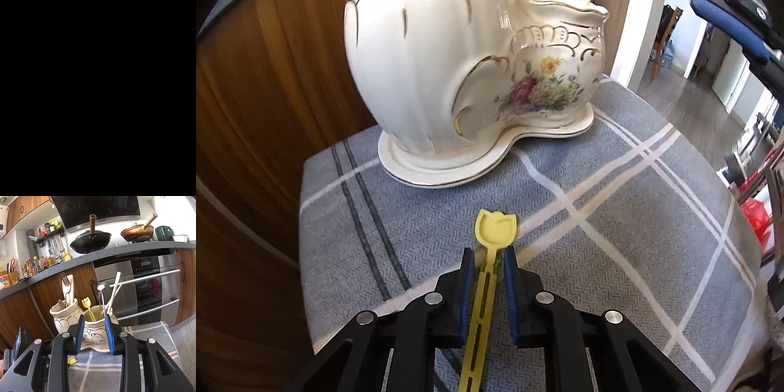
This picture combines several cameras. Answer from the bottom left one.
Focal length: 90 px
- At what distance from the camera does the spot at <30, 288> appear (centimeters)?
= 52.9
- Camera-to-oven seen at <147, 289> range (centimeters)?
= 50.8
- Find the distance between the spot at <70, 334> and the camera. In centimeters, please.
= 7.8
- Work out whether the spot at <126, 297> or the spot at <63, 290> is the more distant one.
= spot at <126, 297>
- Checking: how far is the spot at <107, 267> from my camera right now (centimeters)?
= 47.8
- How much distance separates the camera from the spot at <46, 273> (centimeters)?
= 46.7
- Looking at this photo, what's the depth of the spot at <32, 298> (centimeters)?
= 54.3
